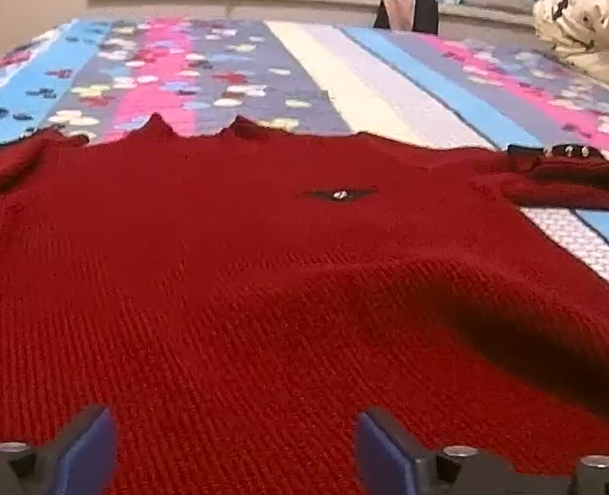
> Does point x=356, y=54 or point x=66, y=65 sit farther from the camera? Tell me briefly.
Point x=356, y=54 is more distant.
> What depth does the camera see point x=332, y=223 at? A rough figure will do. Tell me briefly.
Estimated at 54cm.
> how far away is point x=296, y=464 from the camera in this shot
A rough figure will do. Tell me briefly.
The camera is 29cm from point x=296, y=464.
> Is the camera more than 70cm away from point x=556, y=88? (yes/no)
yes
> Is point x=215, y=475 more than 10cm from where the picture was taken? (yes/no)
yes
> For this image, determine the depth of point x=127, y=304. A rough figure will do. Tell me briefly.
Around 39cm.
